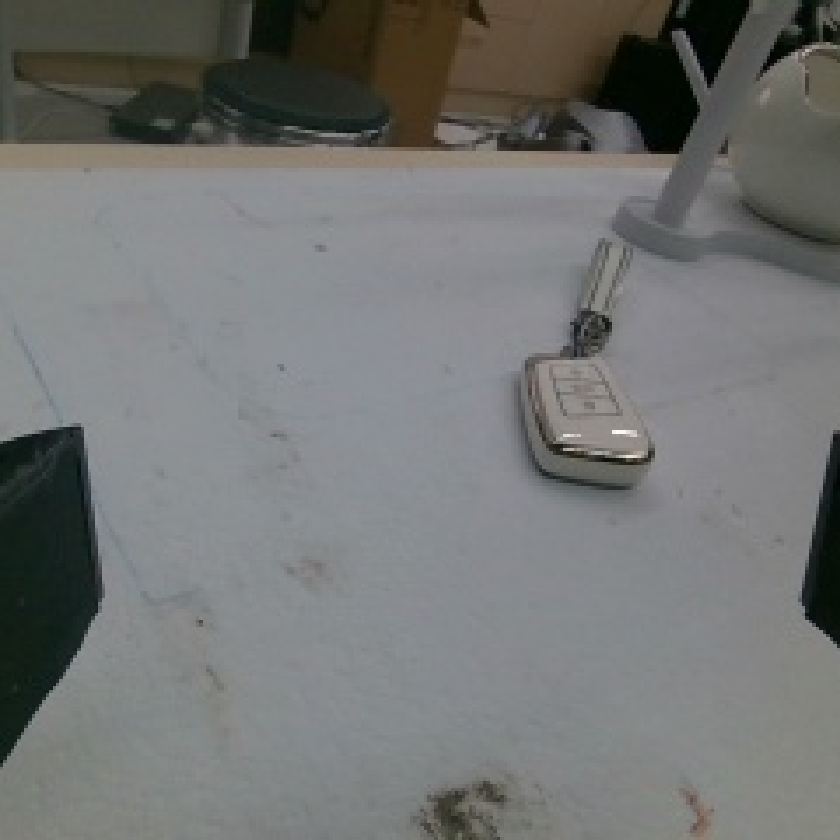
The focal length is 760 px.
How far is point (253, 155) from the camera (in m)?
0.438
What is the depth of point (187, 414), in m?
0.244
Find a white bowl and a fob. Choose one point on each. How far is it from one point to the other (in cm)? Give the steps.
White bowl: pixel (834, 162), depth ≈ 46.5 cm
Fob: pixel (589, 435), depth ≈ 25.9 cm
Gap in the image plane ≈ 26.7 cm
Depth gap = 46.5 − 25.9 = 20.6 cm
Straight-line distance = √(gap in the image plane² + depth gap²) = √(26.7² + 20.6²) = 33.7 cm
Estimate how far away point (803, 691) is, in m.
0.210
